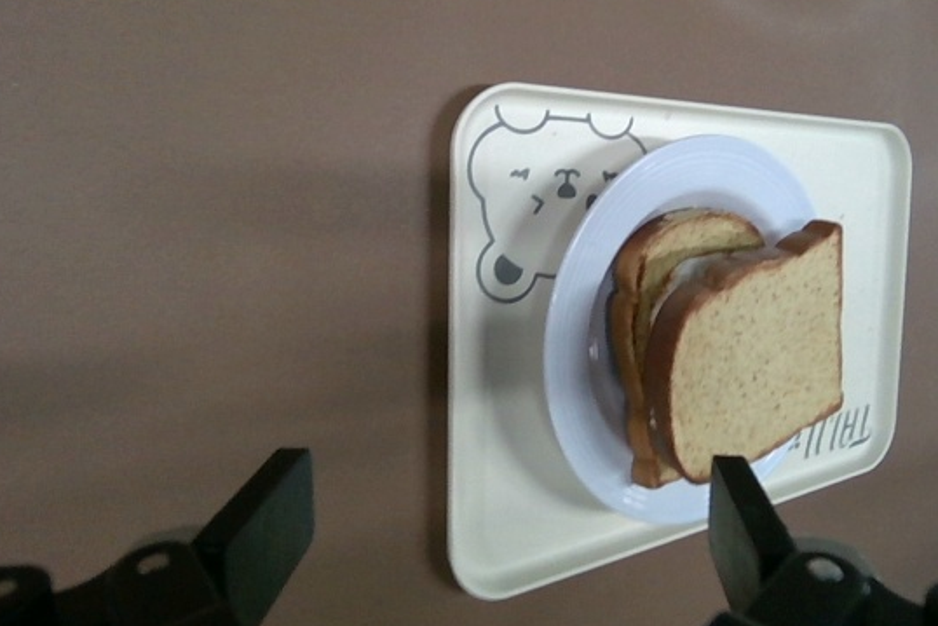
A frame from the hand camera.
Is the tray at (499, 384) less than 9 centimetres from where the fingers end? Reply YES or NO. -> NO.
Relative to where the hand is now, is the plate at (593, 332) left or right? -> Looks like right.
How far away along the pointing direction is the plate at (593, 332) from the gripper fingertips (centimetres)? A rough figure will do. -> About 20 centimetres along the axis.
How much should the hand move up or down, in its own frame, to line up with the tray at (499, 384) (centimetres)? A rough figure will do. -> Move 3 centimetres down.
